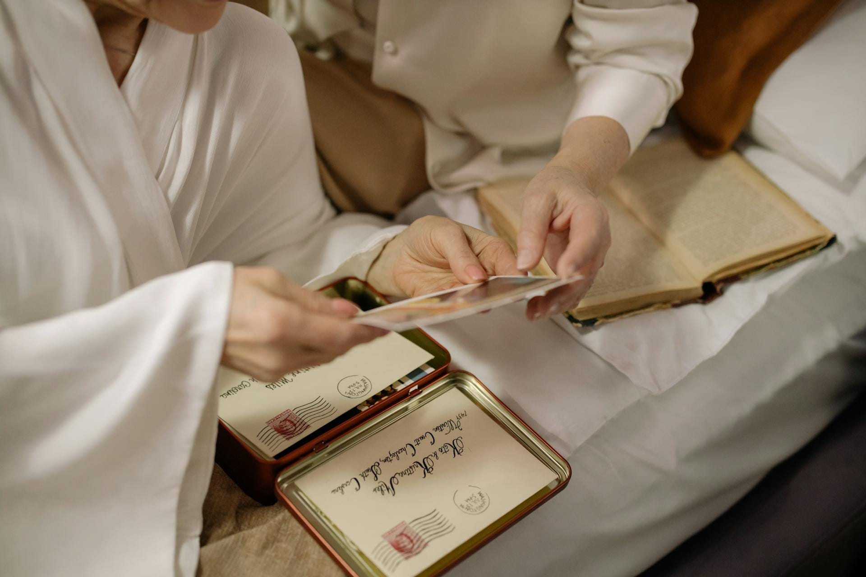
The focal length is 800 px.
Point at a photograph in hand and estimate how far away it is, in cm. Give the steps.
Pixel: (460, 301)
Endpoints: (354, 322), (581, 277)
Apparent size = sqrt((581 - 354)^2 + (322 - 277)^2) = 231 px
Physical size ≈ 12.3 cm
Depth = focal length * physical size / apparent size = 800 * 12.3 / 231 = 42.6 cm
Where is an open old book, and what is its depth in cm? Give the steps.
Pixel: (678, 228)
Endpoints: (501, 236), (826, 228)
Apparent size = sqrt((826 - 501)^2 + (236 - 228)^2) = 325 px
Physical size ≈ 27.3 cm
Depth = focal length * physical size / apparent size = 800 * 27.3 / 325 = 67.2 cm
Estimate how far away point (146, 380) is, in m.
0.395
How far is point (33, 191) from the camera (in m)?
0.419
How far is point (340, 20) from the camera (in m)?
0.661
